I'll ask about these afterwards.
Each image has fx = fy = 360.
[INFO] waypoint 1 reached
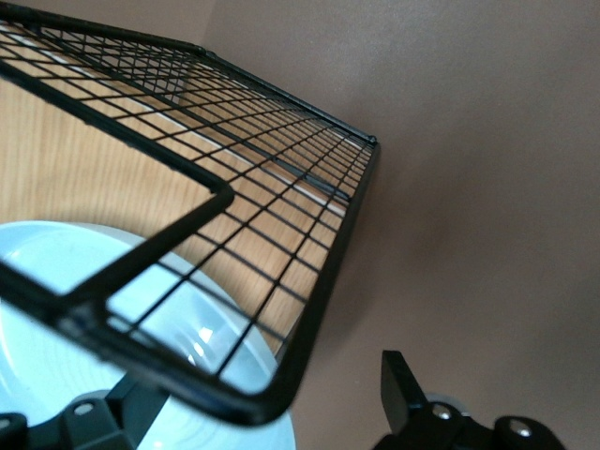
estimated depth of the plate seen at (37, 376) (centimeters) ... 23.7
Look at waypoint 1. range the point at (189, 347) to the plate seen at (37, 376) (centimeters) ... 15.3
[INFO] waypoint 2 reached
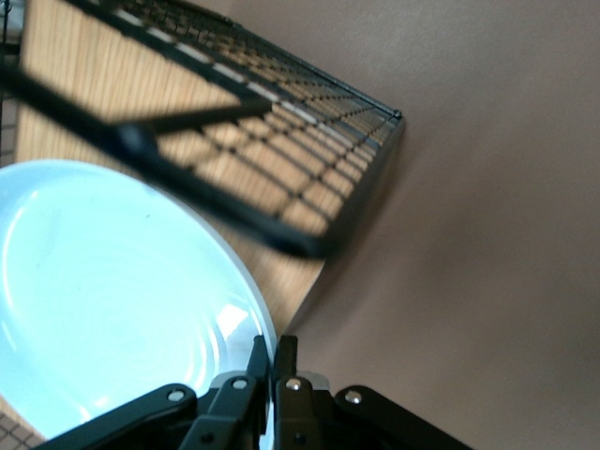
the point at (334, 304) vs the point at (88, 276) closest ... point at (88, 276)
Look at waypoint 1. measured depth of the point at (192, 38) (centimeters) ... 28.0
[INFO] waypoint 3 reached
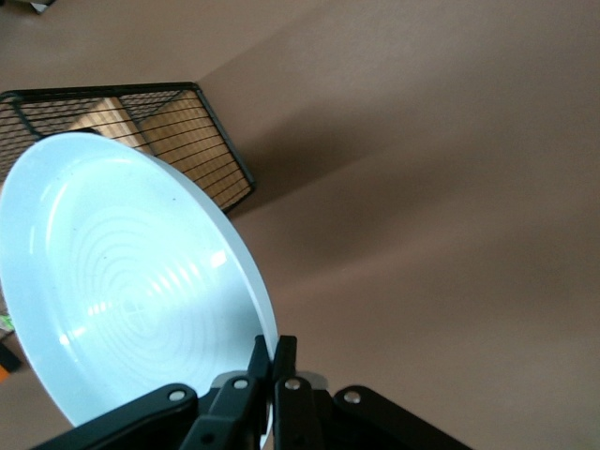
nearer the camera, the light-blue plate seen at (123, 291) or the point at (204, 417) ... point at (204, 417)
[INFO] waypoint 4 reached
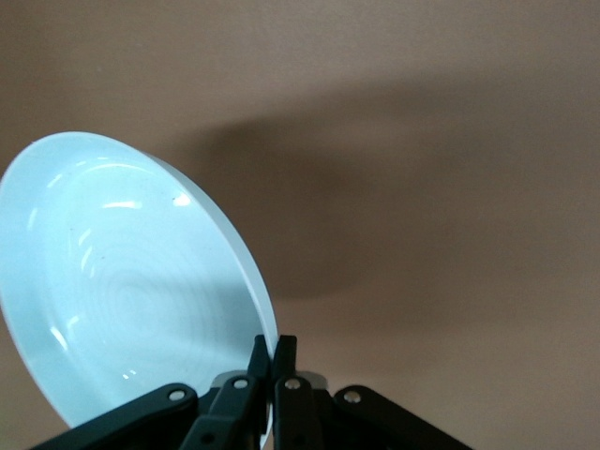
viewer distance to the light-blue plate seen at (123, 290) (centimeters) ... 18.7
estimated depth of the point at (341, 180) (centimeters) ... 35.2
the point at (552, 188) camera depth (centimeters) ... 33.3
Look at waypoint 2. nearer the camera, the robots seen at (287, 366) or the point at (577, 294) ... robots seen at (287, 366)
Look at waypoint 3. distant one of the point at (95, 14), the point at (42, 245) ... point at (95, 14)
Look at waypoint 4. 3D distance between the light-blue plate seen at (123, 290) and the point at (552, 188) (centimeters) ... 36.2
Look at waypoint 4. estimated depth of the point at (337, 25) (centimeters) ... 29.8
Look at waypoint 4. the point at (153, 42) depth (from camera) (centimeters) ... 31.9
